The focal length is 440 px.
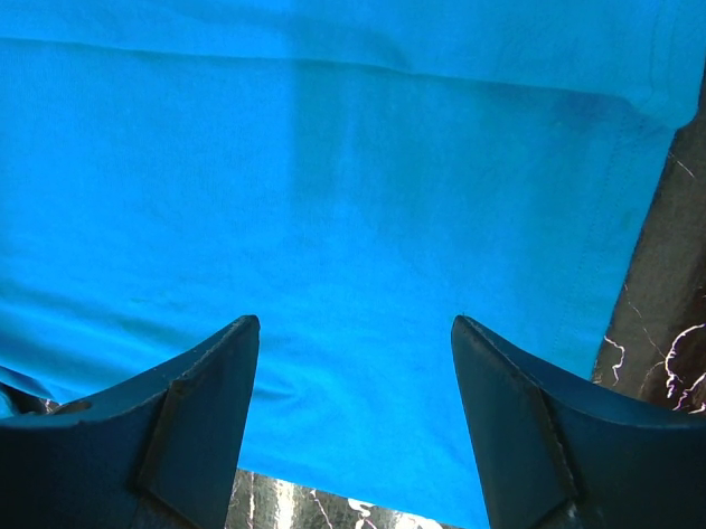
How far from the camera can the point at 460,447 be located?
9.51 inches

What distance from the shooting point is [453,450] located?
24.3 centimetres

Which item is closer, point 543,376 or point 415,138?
point 543,376

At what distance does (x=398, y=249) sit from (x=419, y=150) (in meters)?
0.047

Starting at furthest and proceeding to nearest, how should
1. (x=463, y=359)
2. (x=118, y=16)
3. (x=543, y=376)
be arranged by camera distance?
1. (x=118, y=16)
2. (x=463, y=359)
3. (x=543, y=376)

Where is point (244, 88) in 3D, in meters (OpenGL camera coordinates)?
(-0.050, 0.081, -0.202)

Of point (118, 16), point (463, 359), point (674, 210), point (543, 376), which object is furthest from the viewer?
point (118, 16)

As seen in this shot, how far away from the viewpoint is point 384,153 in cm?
19.7

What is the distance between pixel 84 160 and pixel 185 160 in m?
0.061

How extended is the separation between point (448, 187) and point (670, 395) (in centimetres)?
14.7

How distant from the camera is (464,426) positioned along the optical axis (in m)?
0.236

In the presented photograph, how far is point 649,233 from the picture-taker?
0.602 feet

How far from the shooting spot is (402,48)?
180 mm

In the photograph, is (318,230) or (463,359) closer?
(463,359)

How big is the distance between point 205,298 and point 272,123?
0.105 meters

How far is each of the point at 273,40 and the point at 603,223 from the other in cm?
16.3

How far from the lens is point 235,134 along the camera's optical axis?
0.211 meters

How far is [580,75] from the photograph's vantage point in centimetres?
16.7

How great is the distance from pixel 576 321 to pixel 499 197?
0.227 feet

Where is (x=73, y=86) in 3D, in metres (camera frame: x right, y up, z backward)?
(-0.141, 0.090, -0.222)

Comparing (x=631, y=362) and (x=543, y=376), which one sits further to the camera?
(x=631, y=362)

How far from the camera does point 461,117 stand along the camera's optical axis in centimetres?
18.4

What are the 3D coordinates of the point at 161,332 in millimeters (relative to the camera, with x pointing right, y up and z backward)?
(-114, -41, -262)
